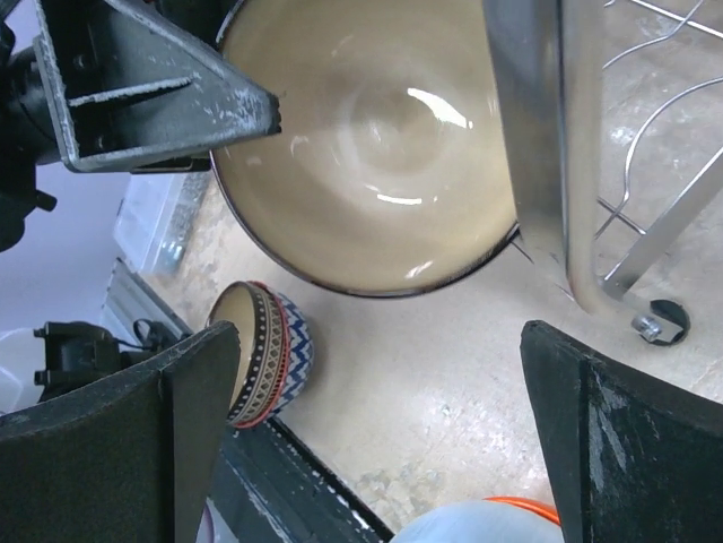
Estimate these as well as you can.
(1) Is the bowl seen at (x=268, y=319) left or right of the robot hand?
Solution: Left
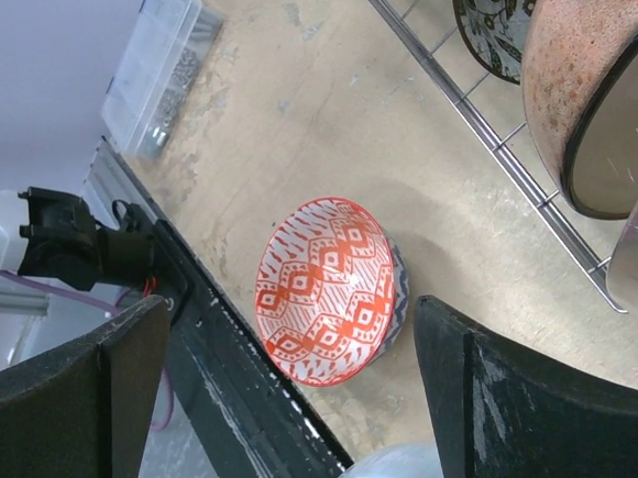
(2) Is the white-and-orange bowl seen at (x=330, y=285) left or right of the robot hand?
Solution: Right
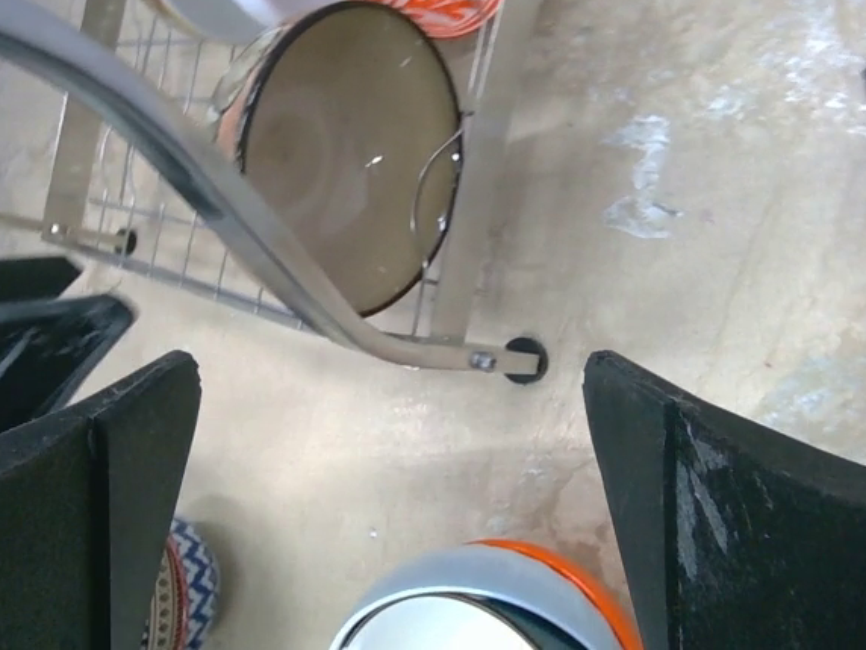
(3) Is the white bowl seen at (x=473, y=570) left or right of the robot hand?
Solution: Right
